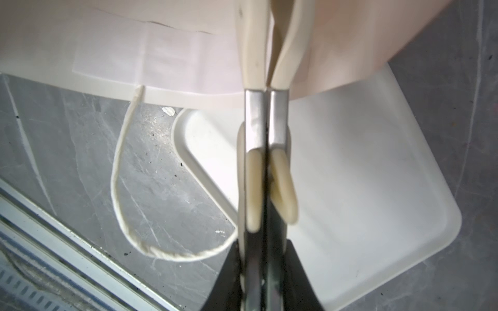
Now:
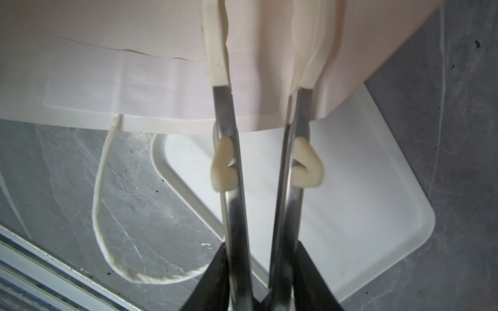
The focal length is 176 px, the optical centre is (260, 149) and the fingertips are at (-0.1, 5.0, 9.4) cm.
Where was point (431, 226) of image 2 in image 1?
[457, 228]
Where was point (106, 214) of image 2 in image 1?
[126, 195]
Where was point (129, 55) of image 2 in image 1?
[154, 27]
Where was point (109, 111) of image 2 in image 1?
[132, 82]
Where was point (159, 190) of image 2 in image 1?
[177, 174]
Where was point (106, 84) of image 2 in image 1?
[131, 55]
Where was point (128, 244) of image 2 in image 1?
[145, 226]
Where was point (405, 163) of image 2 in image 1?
[432, 159]
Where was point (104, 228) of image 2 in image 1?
[124, 208]
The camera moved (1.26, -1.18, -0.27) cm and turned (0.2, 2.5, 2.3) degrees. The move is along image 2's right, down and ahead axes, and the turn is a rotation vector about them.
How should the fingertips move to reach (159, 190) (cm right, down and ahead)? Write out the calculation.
In image 1: (177, 174)
Lens distortion: small, but non-square pixels can throw off triangulation
Estimated depth ≈ 20.1 cm
Right of the camera ≈ -11.7 cm
Down from the camera ≈ 4.4 cm
Offset = (right, down, depth) − fingertips = (-11.7, 4.4, 20.1) − (-0.1, 5.0, 9.4) = (-11.6, -0.6, 10.7) cm
If I closed now, would that point be between the fingertips? no
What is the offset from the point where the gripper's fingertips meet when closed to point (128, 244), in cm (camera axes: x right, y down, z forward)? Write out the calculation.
In image 1: (145, 226)
Lens distortion: small, but non-square pixels can throw off triangulation
Estimated depth ≈ 21.3 cm
Right of the camera ≈ -16.2 cm
Down from the camera ≈ 10.8 cm
Offset = (right, down, depth) − fingertips = (-16.2, 10.8, 21.3) − (-0.1, 5.0, 9.4) = (-16.1, 5.8, 11.9) cm
If I closed now, would that point be between the fingertips? no
